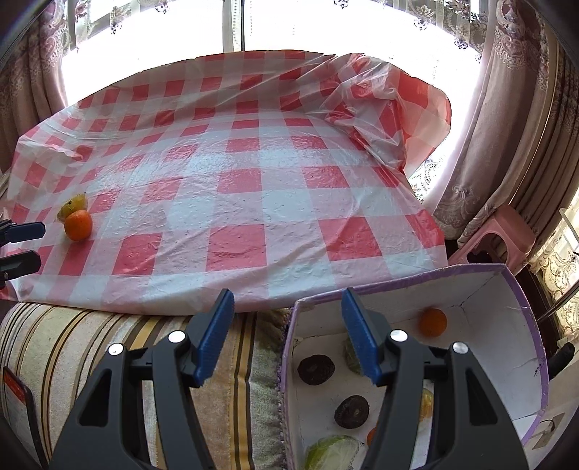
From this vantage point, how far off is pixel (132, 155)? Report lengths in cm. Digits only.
35.1
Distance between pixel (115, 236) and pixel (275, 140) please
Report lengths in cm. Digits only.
29.7
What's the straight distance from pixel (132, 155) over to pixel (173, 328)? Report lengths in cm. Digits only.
38.2
